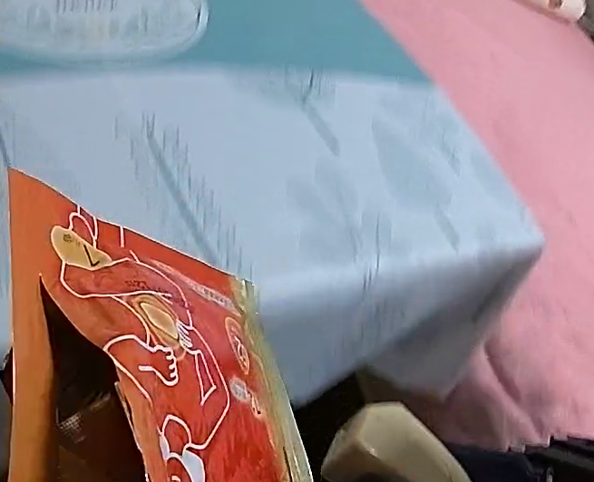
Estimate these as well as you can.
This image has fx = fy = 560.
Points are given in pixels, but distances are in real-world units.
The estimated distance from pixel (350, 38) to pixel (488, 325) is 29.1 cm.
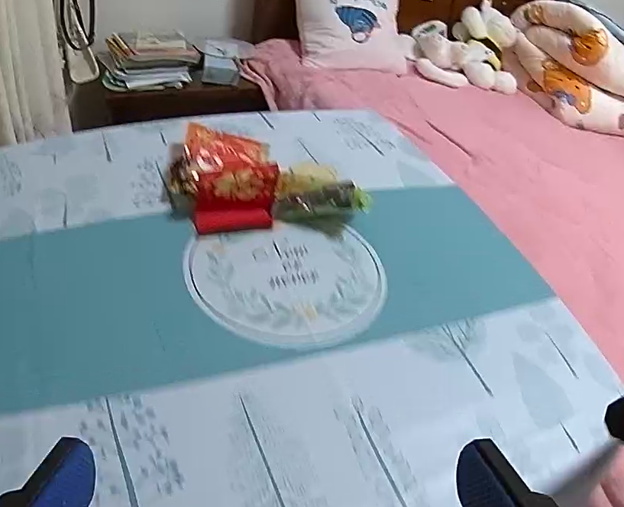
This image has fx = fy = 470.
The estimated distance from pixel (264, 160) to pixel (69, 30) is 79.6 cm.
